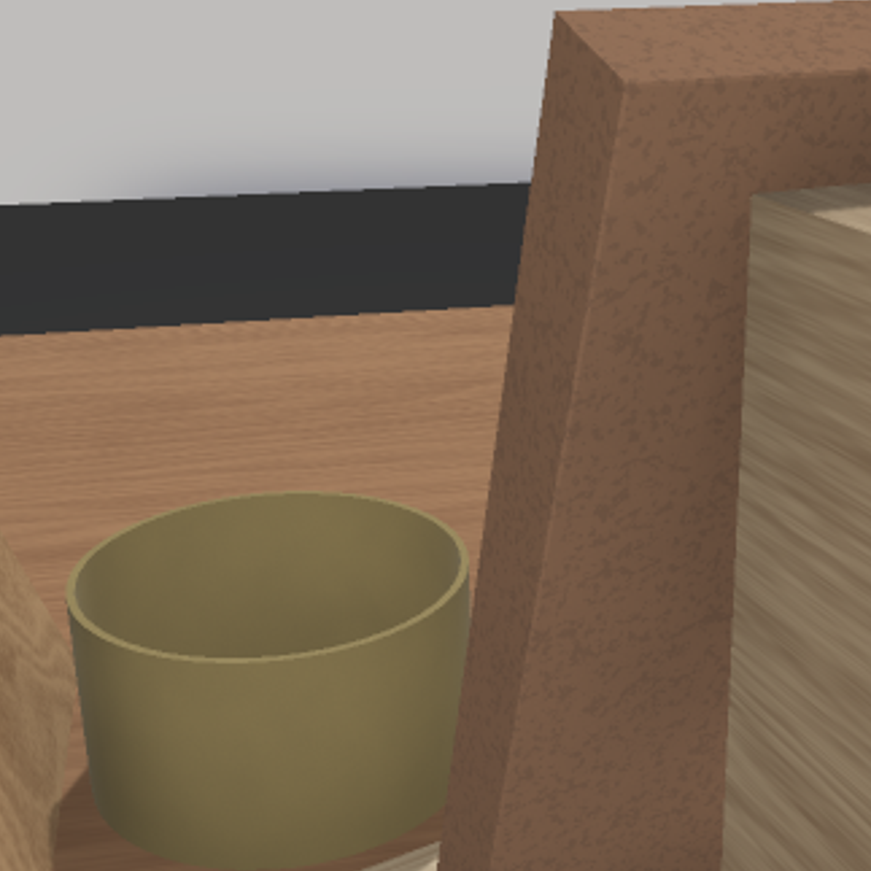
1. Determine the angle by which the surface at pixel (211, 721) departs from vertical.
0 deg
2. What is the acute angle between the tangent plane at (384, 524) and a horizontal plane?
90 deg
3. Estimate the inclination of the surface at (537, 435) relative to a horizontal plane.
90 deg
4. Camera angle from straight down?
70 deg
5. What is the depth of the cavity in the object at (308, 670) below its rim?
5.5 centimetres
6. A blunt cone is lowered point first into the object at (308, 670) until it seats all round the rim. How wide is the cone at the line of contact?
10.0 centimetres
